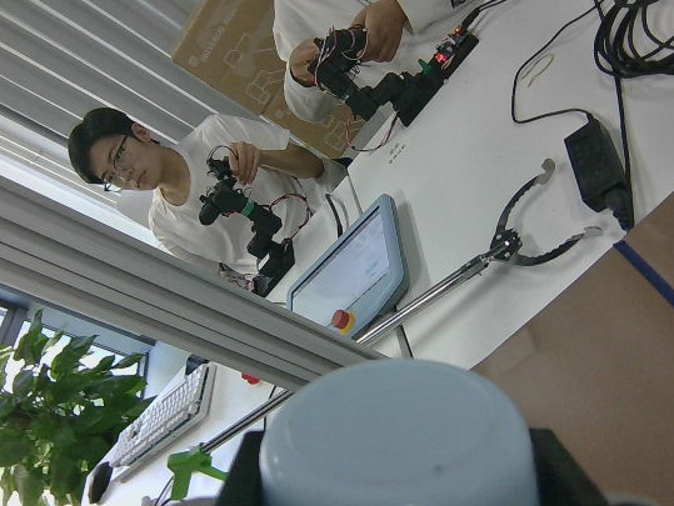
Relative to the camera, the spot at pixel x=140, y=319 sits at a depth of forty-five centimetres.
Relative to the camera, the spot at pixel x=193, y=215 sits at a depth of one hundred fifty-nine centimetres.
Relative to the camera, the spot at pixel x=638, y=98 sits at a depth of sixty-seven centimetres.
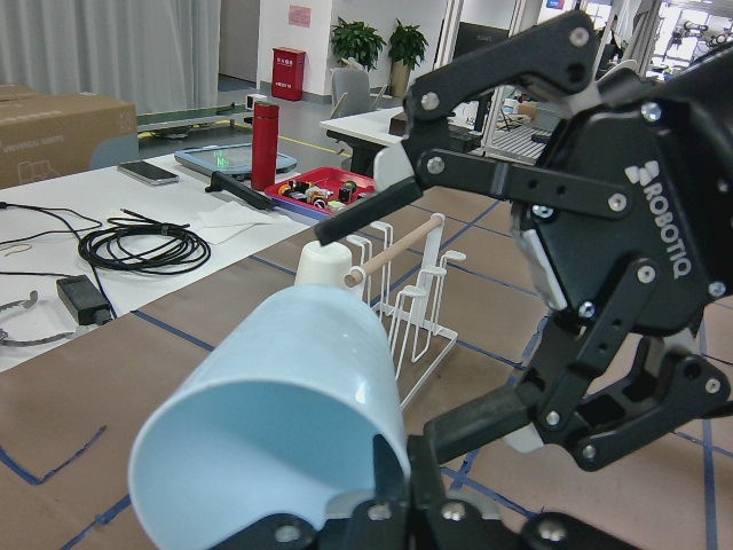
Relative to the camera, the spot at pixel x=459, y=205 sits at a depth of one hundred thirty-one centimetres.
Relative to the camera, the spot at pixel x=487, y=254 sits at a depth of one hundred seven centimetres.
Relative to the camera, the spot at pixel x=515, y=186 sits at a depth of seventeen centimetres.
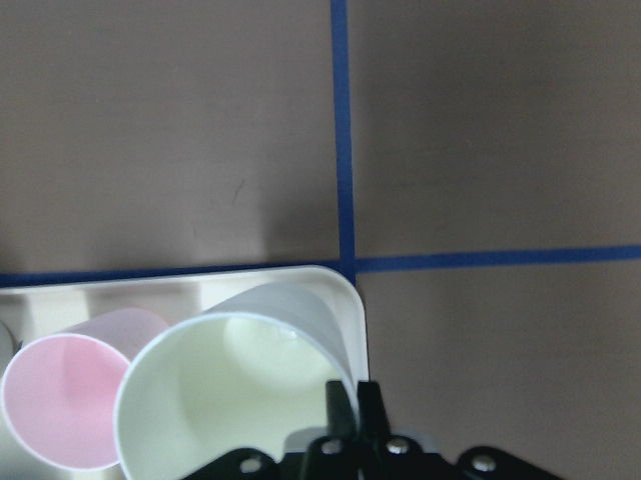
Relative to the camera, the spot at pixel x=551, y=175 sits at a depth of thirty centimetres.
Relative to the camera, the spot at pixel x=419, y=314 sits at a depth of thirty-one centimetres.
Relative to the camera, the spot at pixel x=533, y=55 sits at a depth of twenty-nine centimetres.
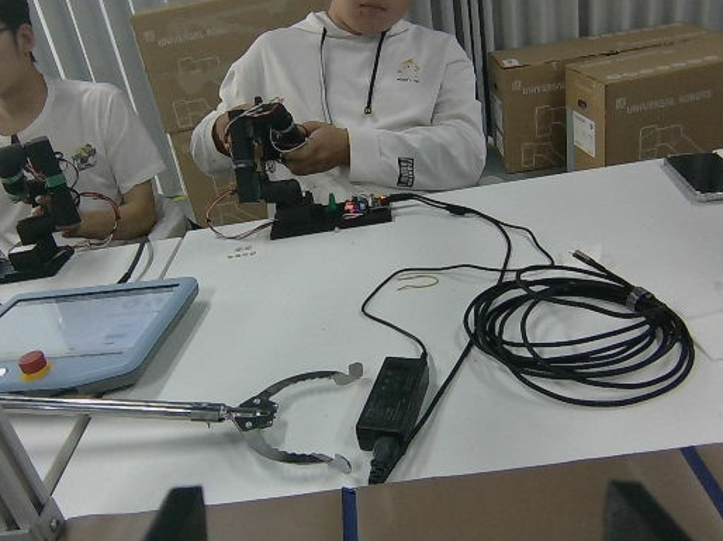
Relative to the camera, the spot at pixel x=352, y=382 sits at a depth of seventy centimetres.
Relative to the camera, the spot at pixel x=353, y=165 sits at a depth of one hundred twenty-three centimetres.
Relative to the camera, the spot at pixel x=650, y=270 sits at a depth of seventy-nine centimetres.
